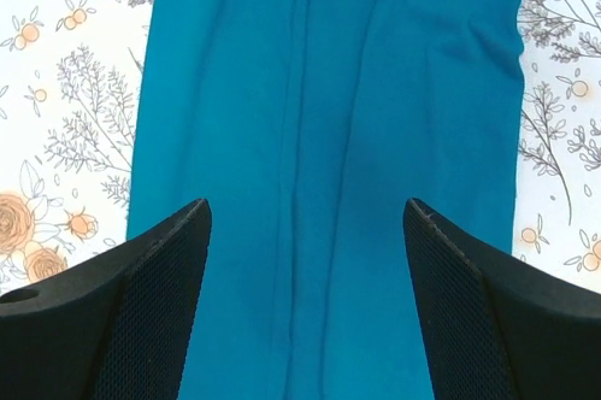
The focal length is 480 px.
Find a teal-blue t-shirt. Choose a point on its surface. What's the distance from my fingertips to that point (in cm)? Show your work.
Where the fingertips would meet: pixel (305, 209), depth: about 14.9 cm
Teal-blue t-shirt: pixel (331, 71), depth: about 28.5 cm
Forward = object depth - fingertip depth = 28.5 - 14.9 = 13.6 cm
Right of the fingertips: about 1.4 cm
Down from the fingertips: about -6.5 cm
Straight-line distance = sqrt(forward^2 + right^2 + down^2) = sqrt(13.6^2 + 1.4^2 + (-6.5)^2) = 15.1 cm
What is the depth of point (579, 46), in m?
0.272
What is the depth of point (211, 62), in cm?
29.1
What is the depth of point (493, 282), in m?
0.083
